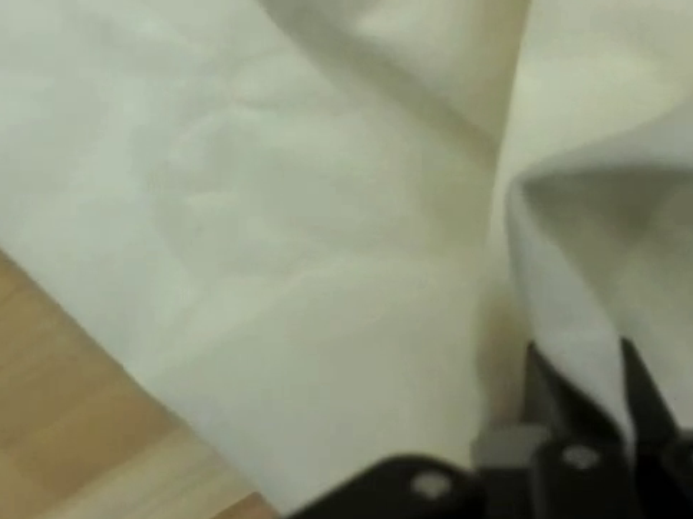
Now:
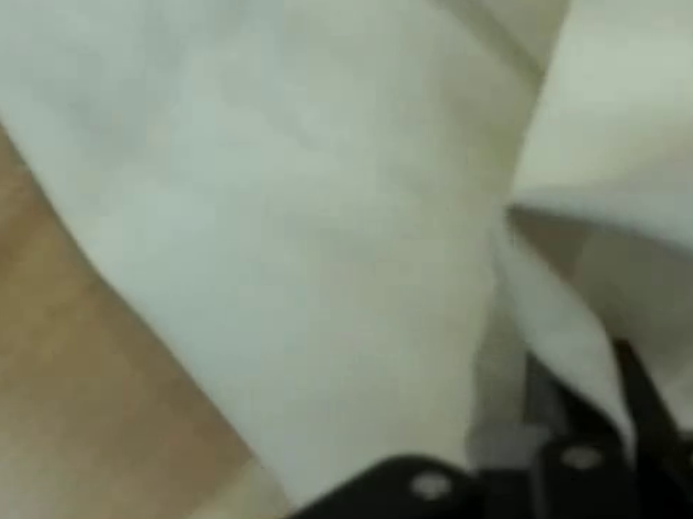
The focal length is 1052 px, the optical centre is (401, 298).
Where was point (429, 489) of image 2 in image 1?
on the gripper
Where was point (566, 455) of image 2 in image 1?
on the gripper
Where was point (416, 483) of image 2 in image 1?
on the gripper
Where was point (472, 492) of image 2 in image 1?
on the gripper
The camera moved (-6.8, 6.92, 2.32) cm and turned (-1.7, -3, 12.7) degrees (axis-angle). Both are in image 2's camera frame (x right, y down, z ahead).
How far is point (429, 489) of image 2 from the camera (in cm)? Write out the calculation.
Match in image 1: it moves with the camera, so can't triangulate
Depth ≈ 11.6 cm
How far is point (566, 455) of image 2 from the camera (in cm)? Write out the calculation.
Match in image 1: it moves with the camera, so can't triangulate
Depth ≈ 12.7 cm
